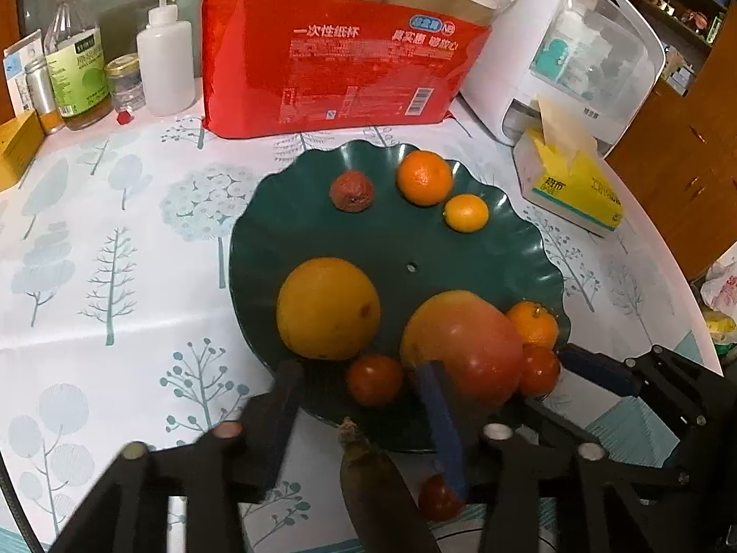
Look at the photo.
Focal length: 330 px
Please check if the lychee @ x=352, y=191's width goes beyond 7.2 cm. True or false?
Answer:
false
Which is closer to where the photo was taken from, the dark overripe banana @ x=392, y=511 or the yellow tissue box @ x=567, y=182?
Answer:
the dark overripe banana
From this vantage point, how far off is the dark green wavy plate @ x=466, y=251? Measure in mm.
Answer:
approximately 245 mm
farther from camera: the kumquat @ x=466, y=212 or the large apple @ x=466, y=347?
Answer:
the kumquat
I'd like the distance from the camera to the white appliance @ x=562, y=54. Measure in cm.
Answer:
approximately 30.4 cm
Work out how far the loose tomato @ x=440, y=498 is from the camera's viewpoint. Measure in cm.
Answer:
approximately 13.4 cm
